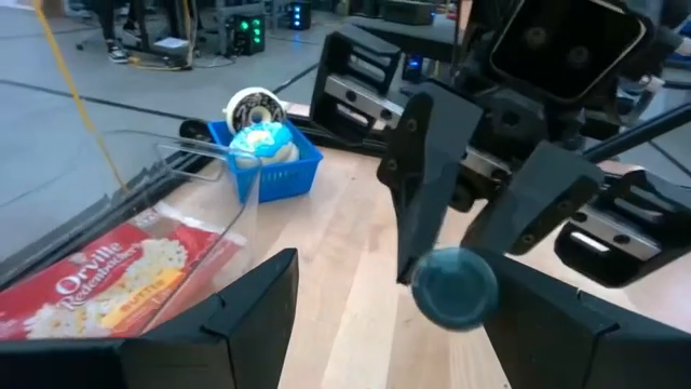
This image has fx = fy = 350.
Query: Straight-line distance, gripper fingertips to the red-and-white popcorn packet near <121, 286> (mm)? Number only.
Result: 232
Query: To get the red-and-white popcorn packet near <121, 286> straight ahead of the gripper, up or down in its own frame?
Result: down
